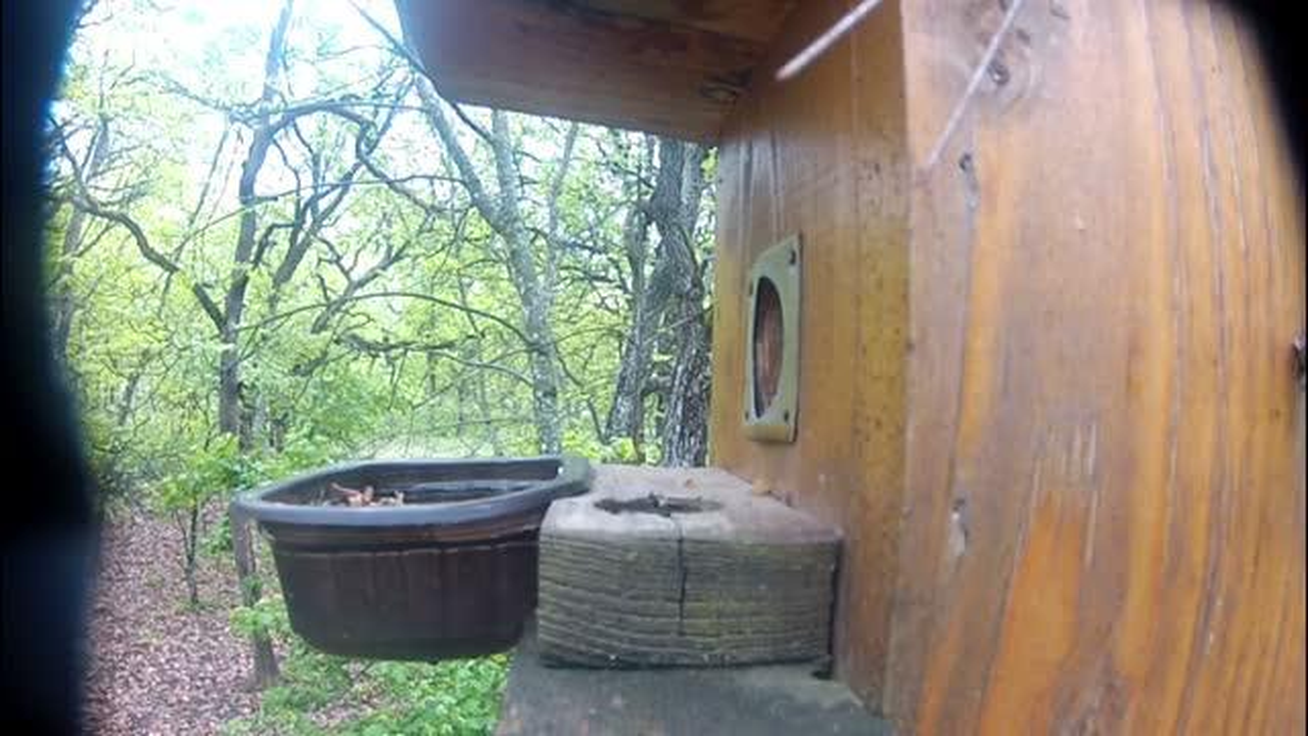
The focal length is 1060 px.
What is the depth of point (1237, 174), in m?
0.354
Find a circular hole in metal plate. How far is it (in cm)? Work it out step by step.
Pixel: (767, 344)
Endpoints: (759, 416), (769, 279)
Size in pixels = √((769 - 759)² + (416 - 279)²) = 137 px
True size ≈ 7.7 cm
Depth = focal length × true size / size in pixels = 1060 × 7.7 / 137 = 59.6 cm
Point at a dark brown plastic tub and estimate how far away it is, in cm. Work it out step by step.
Pixel: (413, 550)
Endpoints: (278, 575), (585, 489)
Size in pixels = √((585 - 278)² + (575 - 489)²) = 319 px
True size ≈ 15.7 cm
Depth = focal length × true size / size in pixels = 1060 × 15.7 / 319 = 52.2 cm
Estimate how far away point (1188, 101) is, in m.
0.360
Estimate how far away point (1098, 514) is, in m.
0.348
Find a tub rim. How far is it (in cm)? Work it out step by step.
Pixel: (415, 512)
Endpoints: (231, 508), (587, 483)
Size in pixels = √((587 - 231)² + (508 - 483)²) = 357 px
True size ≈ 17.0 cm
Depth = focal length × true size / size in pixels = 1060 × 17.0 / 357 = 50.5 cm
